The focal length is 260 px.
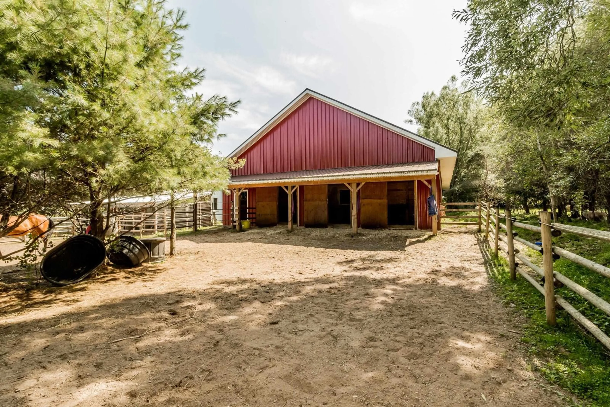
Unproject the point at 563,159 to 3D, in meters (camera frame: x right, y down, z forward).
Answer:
(7.51, -1.27, 7.60)

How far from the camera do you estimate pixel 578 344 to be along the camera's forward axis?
9.12ft

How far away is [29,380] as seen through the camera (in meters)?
2.35

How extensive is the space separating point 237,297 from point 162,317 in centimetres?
118

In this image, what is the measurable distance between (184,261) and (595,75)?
9.62 metres

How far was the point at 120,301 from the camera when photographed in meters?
4.37

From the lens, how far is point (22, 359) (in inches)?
106

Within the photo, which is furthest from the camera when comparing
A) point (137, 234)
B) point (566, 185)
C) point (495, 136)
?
point (137, 234)

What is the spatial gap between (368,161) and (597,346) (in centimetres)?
1178

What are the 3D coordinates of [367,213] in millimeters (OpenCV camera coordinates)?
(3161, 520, 13172)

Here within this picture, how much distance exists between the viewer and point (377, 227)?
12.9 m

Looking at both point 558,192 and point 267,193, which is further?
point 267,193

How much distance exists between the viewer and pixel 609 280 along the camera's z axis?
14.9 feet

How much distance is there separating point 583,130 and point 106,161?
33.6 ft

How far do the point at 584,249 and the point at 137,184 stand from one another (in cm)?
1062

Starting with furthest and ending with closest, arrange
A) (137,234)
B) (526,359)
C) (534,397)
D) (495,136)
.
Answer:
(137,234) → (495,136) → (526,359) → (534,397)

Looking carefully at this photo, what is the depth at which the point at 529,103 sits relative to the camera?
4.88 meters

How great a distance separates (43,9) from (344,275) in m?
6.12

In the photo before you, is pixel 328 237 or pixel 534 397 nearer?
pixel 534 397

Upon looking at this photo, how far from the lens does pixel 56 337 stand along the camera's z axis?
316cm

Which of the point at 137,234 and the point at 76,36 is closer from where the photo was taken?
the point at 76,36

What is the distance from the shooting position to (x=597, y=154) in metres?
7.43

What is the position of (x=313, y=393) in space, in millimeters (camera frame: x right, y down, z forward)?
(74, 1590, 2188)
